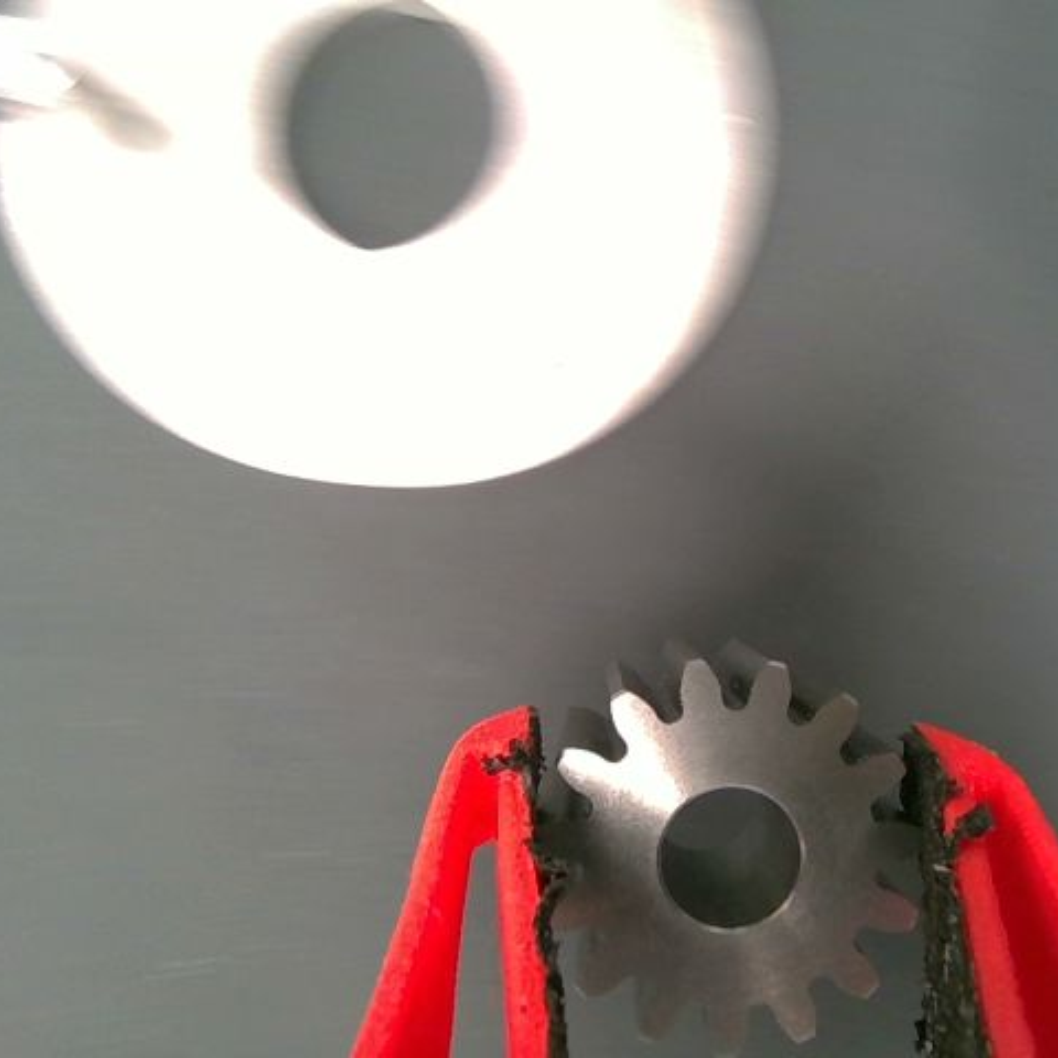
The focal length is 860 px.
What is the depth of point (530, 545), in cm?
16.6
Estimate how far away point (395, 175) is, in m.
0.165
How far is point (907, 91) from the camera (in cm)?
17.1
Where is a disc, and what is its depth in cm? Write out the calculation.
Location: (380, 265)
Endpoints: (9, 244), (746, 244)
Size in the image = 746 - 9 = 737 px
Real size: about 14.2 cm
Distance from the camera = focal length * real size / size in the image = 860 * 14.2 / 737 = 16.6 cm
